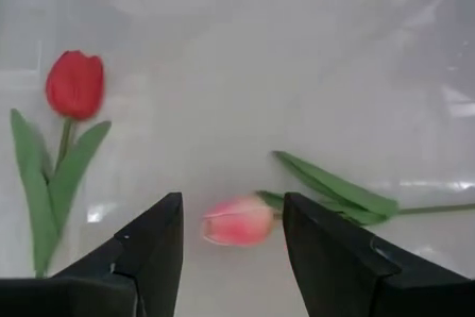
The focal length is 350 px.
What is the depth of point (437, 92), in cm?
28.9
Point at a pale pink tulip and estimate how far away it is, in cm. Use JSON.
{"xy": [238, 220], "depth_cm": 21.3}
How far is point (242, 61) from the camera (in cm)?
26.5
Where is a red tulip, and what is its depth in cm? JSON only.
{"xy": [77, 85], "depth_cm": 22.3}
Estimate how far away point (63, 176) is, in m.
0.218
